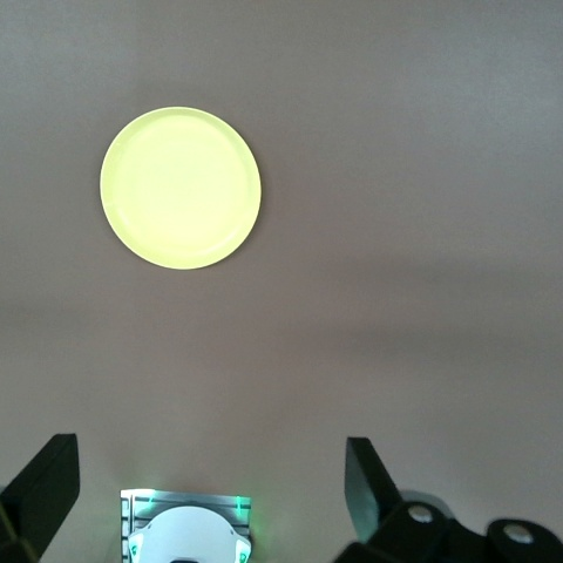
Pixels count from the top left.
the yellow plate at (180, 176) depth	53.0 cm.
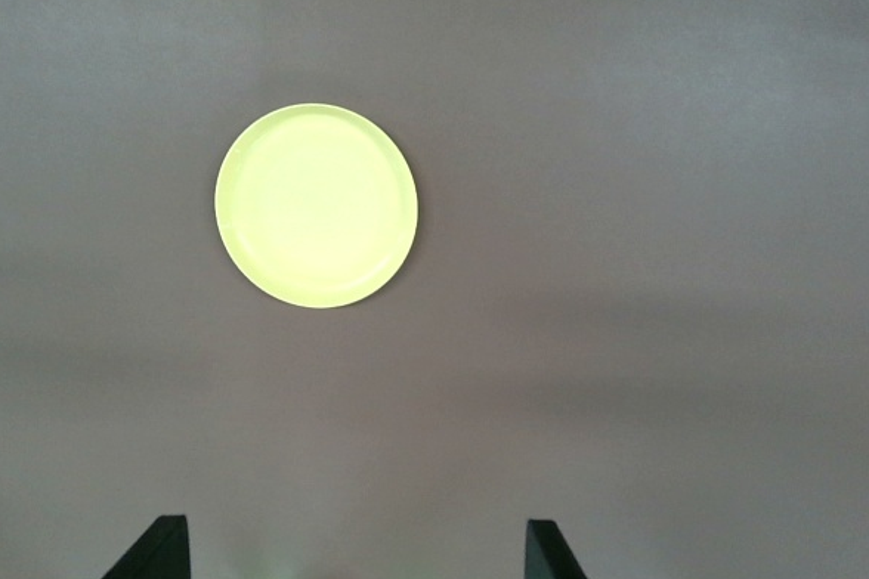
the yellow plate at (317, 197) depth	53.2 cm.
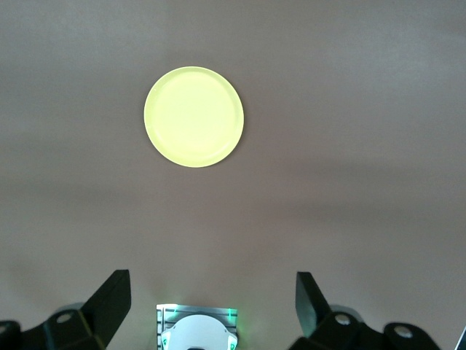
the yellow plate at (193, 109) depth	53.0 cm.
